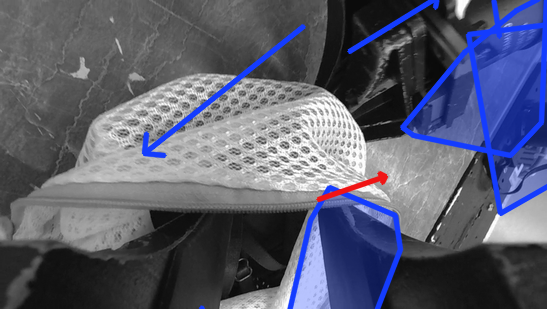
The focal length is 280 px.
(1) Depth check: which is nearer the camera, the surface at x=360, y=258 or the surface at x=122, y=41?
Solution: the surface at x=360, y=258
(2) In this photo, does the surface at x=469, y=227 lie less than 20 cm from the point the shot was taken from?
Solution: no
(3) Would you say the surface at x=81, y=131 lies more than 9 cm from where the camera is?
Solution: yes
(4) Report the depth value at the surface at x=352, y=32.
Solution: about 12.5 cm
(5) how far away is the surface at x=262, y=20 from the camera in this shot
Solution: about 18.8 cm
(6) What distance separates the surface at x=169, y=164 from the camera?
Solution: about 9.2 cm
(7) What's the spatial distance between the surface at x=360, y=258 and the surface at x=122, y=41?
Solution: about 15.8 cm
